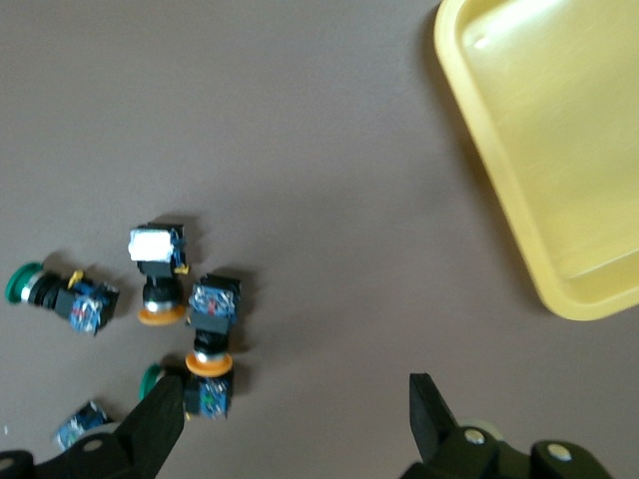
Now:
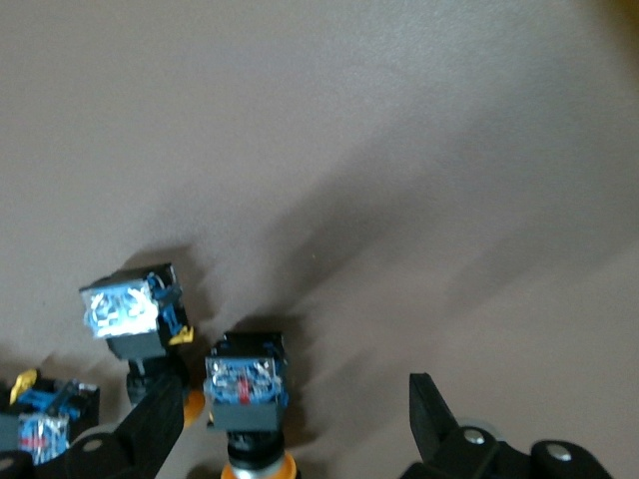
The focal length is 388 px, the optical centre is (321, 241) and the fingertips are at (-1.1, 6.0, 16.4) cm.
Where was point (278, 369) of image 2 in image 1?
[234, 299]
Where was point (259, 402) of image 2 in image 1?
[219, 315]
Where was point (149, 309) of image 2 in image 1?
[167, 249]
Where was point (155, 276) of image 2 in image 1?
[174, 231]
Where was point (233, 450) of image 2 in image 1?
[197, 341]
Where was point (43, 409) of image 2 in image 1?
[88, 294]
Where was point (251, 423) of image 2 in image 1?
[211, 327]
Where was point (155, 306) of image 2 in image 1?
[171, 248]
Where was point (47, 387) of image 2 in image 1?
[89, 283]
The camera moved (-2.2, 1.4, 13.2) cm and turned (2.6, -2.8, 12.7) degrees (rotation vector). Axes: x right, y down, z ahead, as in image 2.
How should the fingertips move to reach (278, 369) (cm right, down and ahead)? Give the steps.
In image 1: (234, 299)
Lens distortion: small
With the camera's turn undone = (234, 299) rotated by (-2.6, 2.8, -12.7) degrees = (270, 332)
Disparity in y = 332 − 369 = -37 px
Pixels from centre = 332 − 241 = 91 px
Depth = (focal length × move down − pixels from centre × move ahead) ÷ disparity = (388 × 1.4 − 91 × 13.2) ÷ (-37) = (543.2 − 1201.2) ÷ (-37) = -658 ÷ (-37) = 17.8 cm
Right of the camera = (x − centre x) × depth ÷ focal length = (278 − 321) × 17.8 ÷ 388 = -2.0 cm
Down from the camera = (y − centre y) × depth ÷ focal length = (369 − 241) × 17.8 ÷ 388 = 5.9 cm
From the fingertips = (right, down, depth) − fingertips = (-2.0, 5.9, 17.8) − (-1.1, 6.0, 16.4) = (-0.9, -0.1, 1.4) cm
Would the fingertips close on that exact spot? maybe
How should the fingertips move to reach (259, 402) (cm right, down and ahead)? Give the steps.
In image 1: (219, 315)
Lens distortion: small
With the camera's turn undone = (219, 315) rotated by (-2.6, 2.8, -12.7) degrees = (259, 351)
Disparity in y = 351 − 402 = -51 px
Pixels from centre = 351 − 241 = 110 px
Depth = (focal length × move down − pixels from centre × move ahead) ÷ disparity = (388 × 1.4 − 110 × 13.2) ÷ (-51) = (543.2 − 1452) ÷ (-51) = -908.8 ÷ (-51) = 17.8 cm
Right of the camera = (x − centre x) × depth ÷ focal length = (259 − 321) × 17.8 ÷ 388 = -2.8 cm
Down from the camera = (y − centre y) × depth ÷ focal length = (402 − 241) × 17.8 ÷ 388 = 7.4 cm
From the fingertips = (right, down, depth) − fingertips = (-2.8, 7.4, 17.8) − (-1.1, 6.0, 16.4) = (-1.7, 1.4, 1.4) cm
Would the fingertips close on that exact spot? maybe
